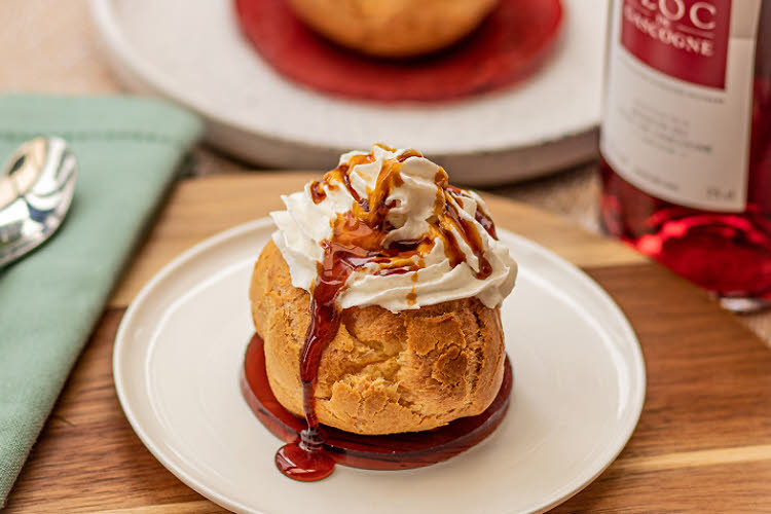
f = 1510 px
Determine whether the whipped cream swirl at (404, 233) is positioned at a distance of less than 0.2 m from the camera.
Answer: No.
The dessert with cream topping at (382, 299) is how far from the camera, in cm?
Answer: Around 43.6 cm.
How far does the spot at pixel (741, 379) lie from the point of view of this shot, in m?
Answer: Around 0.504 m.
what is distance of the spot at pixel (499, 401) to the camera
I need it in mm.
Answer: Around 472 mm.
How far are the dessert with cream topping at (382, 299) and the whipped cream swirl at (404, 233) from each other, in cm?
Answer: Around 2.3 cm.
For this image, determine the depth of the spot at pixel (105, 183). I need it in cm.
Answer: Around 58.0 cm.
